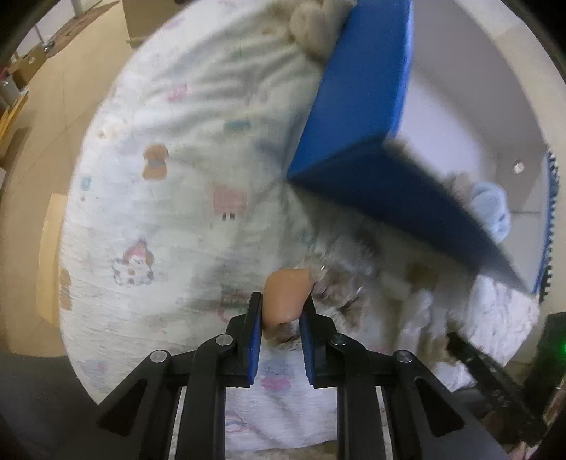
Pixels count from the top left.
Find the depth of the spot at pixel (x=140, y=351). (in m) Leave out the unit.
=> 0.107
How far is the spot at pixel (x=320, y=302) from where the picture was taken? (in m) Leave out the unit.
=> 0.146
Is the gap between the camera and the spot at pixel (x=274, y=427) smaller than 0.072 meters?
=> No
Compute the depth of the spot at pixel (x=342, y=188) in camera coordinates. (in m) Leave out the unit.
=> 0.116
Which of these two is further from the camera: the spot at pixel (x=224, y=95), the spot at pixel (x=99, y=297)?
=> spot at pixel (x=224, y=95)
